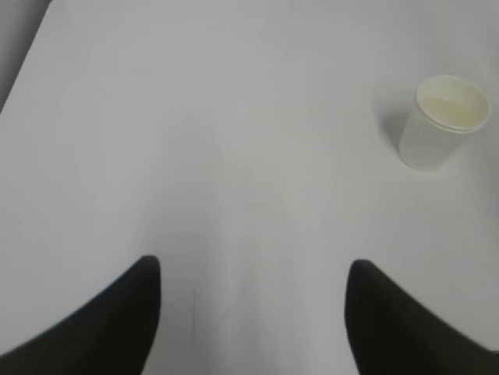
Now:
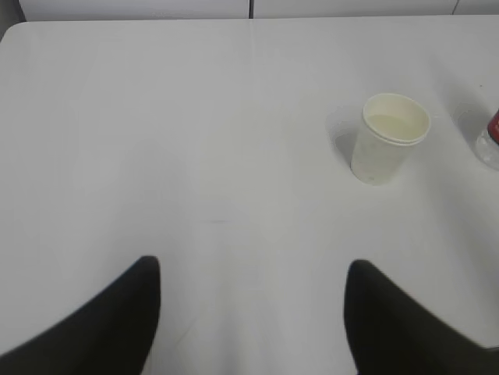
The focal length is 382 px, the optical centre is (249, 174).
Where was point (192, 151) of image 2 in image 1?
[233, 130]
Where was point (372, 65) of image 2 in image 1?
[427, 40]
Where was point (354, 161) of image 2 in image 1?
[402, 145]
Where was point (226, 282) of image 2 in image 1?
[264, 264]
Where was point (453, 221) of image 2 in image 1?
out of view
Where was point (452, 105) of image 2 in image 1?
out of view
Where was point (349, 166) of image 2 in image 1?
[397, 150]
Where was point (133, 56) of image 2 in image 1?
[177, 29]
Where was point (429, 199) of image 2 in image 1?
[482, 190]
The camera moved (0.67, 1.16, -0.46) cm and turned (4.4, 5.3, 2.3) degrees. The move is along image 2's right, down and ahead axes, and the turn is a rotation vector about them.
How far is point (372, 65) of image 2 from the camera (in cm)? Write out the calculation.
Same point in image 1: (427, 40)
Lens distortion: small
Corrected for the turn = (427, 40) rotated by (-4.4, -5.3, -2.3) degrees = (378, 70)
Parallax in x = 378 - 372 = 6 px, too small to triangulate
Depth: about 60.9 cm
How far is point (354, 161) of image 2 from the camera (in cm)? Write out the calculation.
Same point in image 1: (402, 145)
Lens distortion: small
Corrected for the turn = (402, 145) rotated by (-4.4, -5.3, -2.3) degrees = (361, 170)
Parallax in y = 170 - 161 = 9 px, too small to triangulate
Depth: about 44.8 cm
